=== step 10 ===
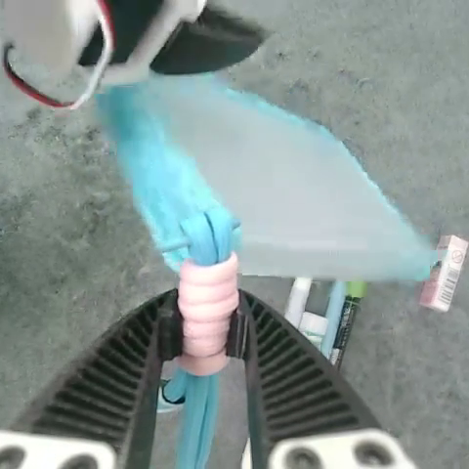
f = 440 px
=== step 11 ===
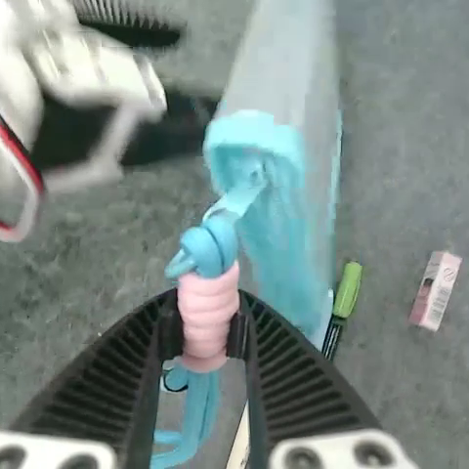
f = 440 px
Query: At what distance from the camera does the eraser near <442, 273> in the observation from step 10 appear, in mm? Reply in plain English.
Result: From where the picture was taken, the eraser near <442, 273> in the observation from step 10 is about 358 mm away.
